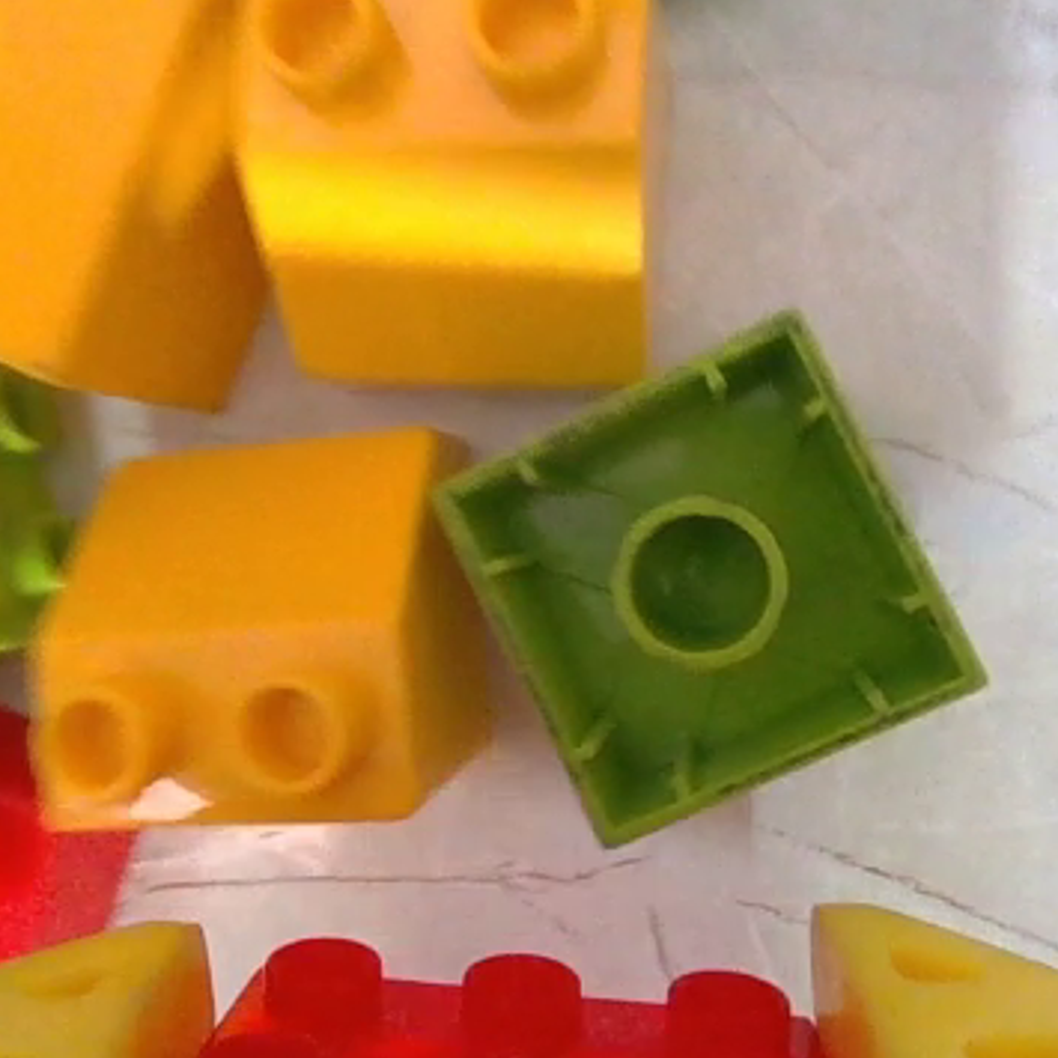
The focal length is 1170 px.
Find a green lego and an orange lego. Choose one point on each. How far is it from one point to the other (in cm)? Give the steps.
Green lego: at (701, 576), depth ≈ 9.2 cm
Orange lego: at (4, 168), depth ≈ 9.3 cm
Difference in the image plane ≈ 6.4 cm
Depth difference = 9.3 − 9.2 = 0.1 cm
Total distance = √(difference in the image plane² + depth difference²) = √(6.4² + 0.1²) = 6.4 cm
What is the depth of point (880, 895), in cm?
10.9
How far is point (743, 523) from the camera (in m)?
0.089
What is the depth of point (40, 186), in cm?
9.2
